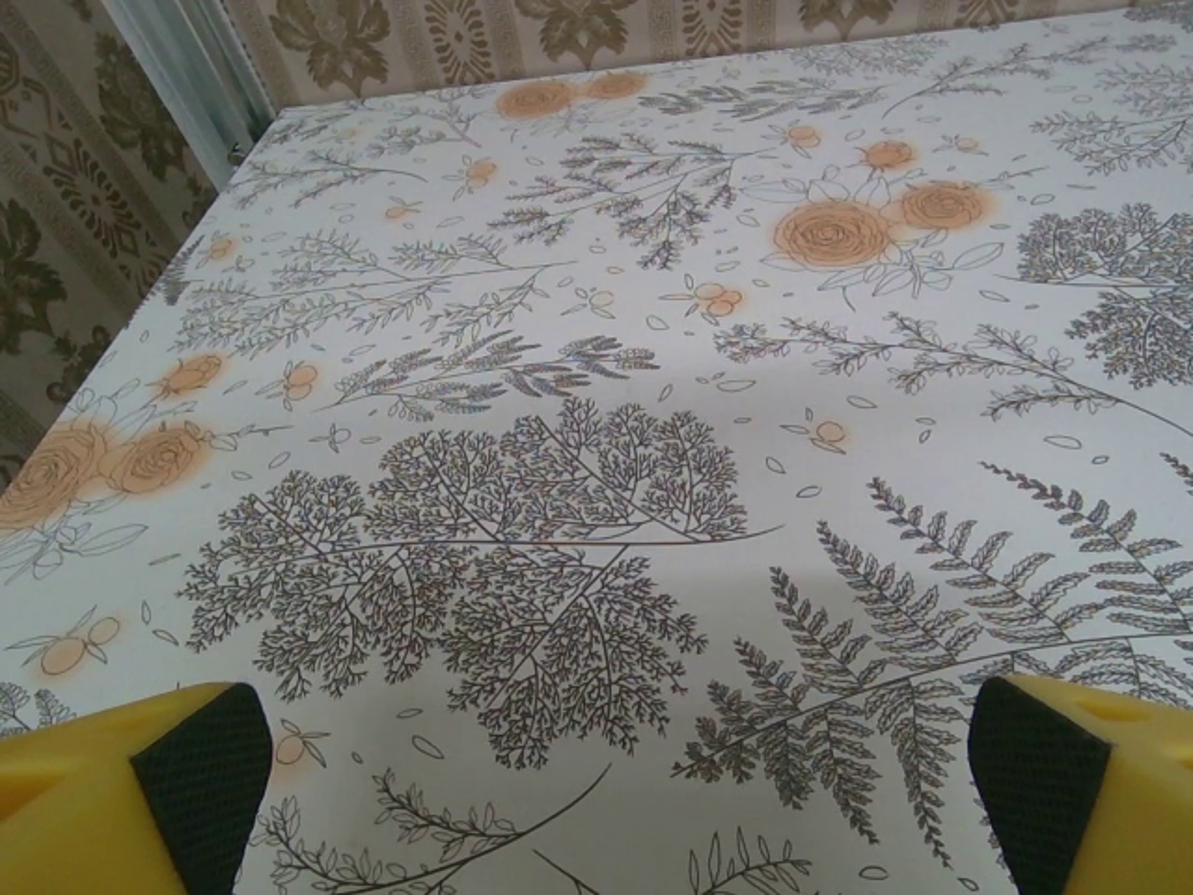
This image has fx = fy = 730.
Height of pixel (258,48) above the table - 2.0 cm.
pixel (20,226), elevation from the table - 1.9 cm.
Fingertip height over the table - 6.7 cm.
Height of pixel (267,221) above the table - 0.0 cm.
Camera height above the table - 16.1 cm.
